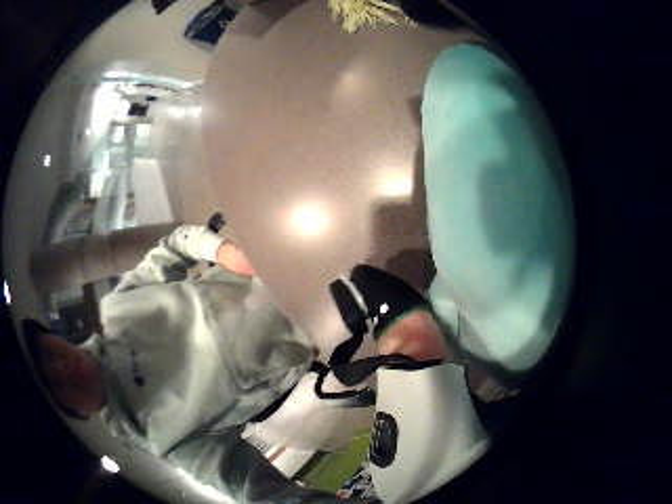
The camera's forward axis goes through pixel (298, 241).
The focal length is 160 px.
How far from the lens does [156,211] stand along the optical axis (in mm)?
2473

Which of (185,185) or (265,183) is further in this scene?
(185,185)

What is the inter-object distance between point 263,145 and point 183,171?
2.902m

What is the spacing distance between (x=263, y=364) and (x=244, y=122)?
394 millimetres

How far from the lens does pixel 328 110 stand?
9.1 cm

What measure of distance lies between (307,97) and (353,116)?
44 mm

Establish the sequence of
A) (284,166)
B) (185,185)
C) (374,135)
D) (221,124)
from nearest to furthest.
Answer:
(374,135) → (284,166) → (221,124) → (185,185)

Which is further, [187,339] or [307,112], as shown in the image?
[187,339]

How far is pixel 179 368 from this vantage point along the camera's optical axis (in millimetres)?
207

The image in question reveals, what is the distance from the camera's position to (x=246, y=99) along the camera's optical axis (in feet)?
0.442

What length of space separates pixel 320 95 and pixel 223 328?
0.372 metres

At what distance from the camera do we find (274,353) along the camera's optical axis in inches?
11.63

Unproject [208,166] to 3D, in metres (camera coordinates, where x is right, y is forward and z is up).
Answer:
(-0.124, 0.197, 0.104)

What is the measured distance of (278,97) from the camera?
0.112m

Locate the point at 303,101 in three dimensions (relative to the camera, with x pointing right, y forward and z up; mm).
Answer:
(4, 99, 106)

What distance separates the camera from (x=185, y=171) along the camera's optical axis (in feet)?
6.883

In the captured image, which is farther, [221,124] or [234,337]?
[234,337]

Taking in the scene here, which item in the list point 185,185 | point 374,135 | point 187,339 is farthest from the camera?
point 185,185

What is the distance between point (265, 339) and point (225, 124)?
1.247ft

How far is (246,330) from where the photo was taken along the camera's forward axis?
298mm

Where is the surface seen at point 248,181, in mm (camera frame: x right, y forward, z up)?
(-48, 149, 58)

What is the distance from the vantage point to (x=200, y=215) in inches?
77.65

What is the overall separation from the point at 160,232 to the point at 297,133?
126.71 inches
